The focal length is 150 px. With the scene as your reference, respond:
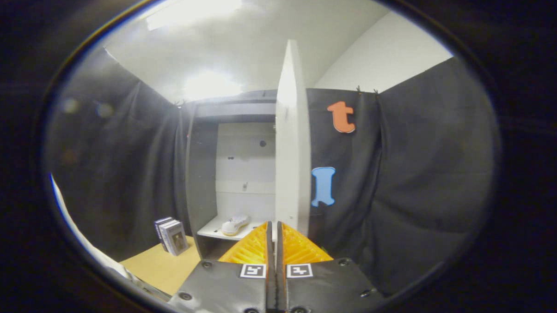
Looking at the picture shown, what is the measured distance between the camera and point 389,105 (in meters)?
0.854

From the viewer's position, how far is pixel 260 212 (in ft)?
2.512

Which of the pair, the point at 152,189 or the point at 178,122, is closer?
the point at 152,189

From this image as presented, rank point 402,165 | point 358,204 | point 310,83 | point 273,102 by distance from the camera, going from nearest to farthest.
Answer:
1. point 273,102
2. point 402,165
3. point 358,204
4. point 310,83

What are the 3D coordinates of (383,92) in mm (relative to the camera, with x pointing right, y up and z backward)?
(849, 611, -899)

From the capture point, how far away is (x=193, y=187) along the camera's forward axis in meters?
0.521

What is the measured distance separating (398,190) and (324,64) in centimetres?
211.3

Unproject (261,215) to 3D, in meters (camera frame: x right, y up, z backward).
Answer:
(-0.093, -0.370, -0.764)

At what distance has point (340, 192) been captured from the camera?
3.189ft

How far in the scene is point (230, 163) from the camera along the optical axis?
79.5 cm

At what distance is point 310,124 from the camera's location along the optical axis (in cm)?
102.4

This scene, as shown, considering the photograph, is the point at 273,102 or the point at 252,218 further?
the point at 252,218

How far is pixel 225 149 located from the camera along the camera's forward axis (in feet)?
2.638

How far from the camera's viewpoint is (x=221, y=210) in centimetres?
75.9

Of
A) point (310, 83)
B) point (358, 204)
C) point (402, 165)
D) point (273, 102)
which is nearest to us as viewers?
point (273, 102)

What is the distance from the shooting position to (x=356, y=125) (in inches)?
38.72

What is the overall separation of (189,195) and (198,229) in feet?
0.600

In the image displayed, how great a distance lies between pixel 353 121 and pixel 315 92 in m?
0.386

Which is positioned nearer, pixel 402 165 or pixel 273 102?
pixel 273 102

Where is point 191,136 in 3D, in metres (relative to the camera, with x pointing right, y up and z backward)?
(-0.333, 0.090, -0.508)

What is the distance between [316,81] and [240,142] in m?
2.206

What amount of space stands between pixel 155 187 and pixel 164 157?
286 mm

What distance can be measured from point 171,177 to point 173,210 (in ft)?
1.015
